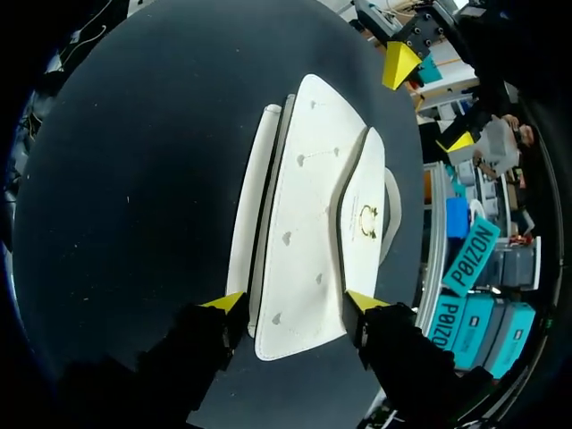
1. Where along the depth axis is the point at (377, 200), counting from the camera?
About 16.2 cm.
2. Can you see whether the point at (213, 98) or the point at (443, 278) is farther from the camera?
The point at (443, 278).
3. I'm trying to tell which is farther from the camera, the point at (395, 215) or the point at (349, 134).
The point at (395, 215).
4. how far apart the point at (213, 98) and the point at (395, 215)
About 29.9 cm.
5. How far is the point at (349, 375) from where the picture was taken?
About 23.4 cm.
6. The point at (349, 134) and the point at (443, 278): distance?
About 87.3 cm.
